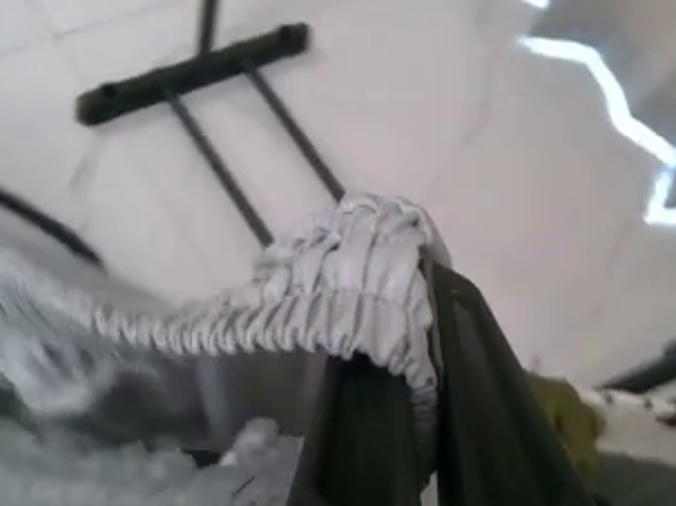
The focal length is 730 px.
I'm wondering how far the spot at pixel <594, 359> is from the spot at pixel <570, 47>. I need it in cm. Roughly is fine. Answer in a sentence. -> Taking depth into account, the spot at pixel <570, 47> and the spot at pixel <594, 359> are 62 centimeters apart.
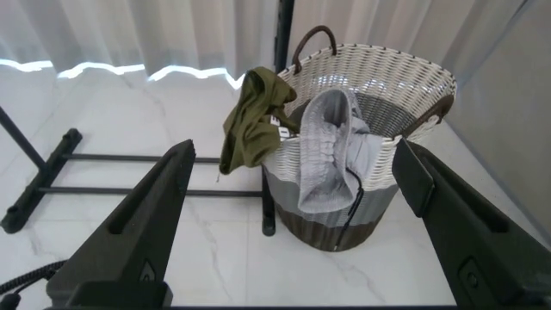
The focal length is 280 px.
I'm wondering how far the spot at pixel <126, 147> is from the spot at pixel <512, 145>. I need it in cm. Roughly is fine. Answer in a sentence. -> Taking depth into account, the spot at pixel <512, 145> and the spot at pixel <126, 147> are 146 centimeters apart.
